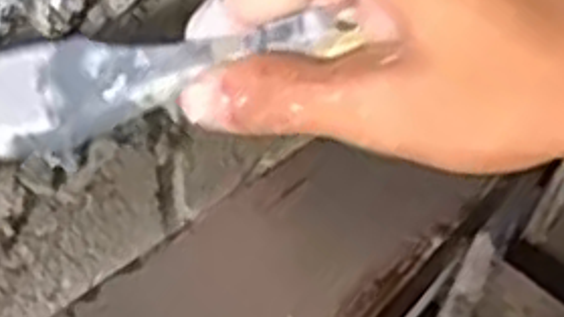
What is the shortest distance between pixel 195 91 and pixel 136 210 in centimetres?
20.5

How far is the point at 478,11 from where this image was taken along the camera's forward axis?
0.28m

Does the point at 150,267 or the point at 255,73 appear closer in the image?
the point at 150,267

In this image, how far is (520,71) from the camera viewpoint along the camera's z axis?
0.921 ft

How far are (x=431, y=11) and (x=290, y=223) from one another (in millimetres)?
66

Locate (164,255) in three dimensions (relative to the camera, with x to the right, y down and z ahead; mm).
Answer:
(-27, 22, 266)

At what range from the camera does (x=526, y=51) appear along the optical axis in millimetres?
279

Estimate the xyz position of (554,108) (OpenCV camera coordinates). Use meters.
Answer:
(0.067, -0.012, 0.285)

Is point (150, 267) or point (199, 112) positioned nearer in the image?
point (150, 267)

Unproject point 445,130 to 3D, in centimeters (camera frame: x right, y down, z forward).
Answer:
(4.0, -0.7, 28.6)

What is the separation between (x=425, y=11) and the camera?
0.912 ft

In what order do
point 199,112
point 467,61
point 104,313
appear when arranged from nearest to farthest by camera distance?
point 104,313
point 467,61
point 199,112

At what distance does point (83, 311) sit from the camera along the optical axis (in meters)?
0.24

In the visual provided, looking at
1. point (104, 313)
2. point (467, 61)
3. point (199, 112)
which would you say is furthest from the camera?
point (199, 112)

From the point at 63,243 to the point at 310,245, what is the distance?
18.4 cm

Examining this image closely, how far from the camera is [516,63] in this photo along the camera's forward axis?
0.918 feet

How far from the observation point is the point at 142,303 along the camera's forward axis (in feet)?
0.81

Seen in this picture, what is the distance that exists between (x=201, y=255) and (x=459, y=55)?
78 millimetres

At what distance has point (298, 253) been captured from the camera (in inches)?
11.37

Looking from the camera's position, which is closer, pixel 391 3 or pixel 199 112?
pixel 391 3

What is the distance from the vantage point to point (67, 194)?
1.428 ft

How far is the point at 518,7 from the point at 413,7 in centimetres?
2.5
